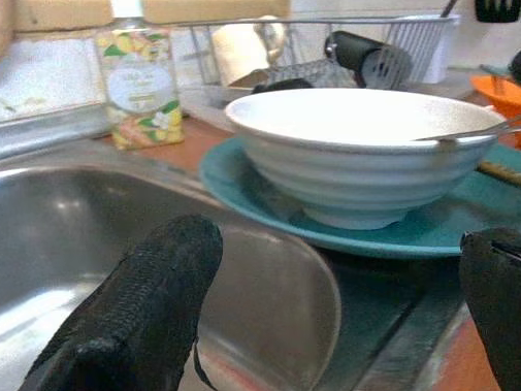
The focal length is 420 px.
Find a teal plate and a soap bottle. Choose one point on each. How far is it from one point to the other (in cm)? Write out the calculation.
Teal plate: pixel (482, 203), depth ≈ 27.1 cm
Soap bottle: pixel (133, 49), depth ≈ 40.5 cm
Difference across the image ≈ 32.3 cm
Depth difference = 40.5 − 27.1 = 13.4 cm
Straight-line distance = √(difference across the image² + depth difference²) = √(32.3² + 13.4²) = 35.0 cm
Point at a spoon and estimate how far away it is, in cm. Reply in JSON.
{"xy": [502, 127], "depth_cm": 20.9}
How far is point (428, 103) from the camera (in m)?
0.296
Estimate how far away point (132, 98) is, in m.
0.421
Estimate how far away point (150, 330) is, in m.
0.065
